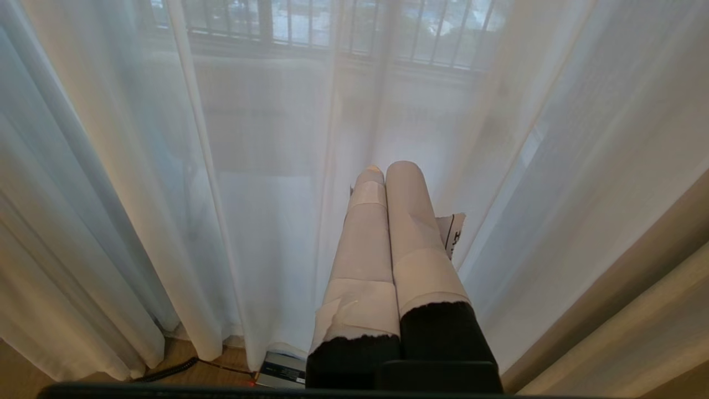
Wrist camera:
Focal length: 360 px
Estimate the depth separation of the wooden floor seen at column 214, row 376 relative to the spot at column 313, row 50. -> 55.2 cm
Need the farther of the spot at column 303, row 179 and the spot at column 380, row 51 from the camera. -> the spot at column 303, row 179
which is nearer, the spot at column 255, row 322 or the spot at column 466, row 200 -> the spot at column 466, row 200
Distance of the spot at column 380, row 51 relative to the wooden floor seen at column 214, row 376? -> 103.2 cm
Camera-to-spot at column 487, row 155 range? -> 58.6 cm
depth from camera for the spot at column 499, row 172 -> 60.1 cm
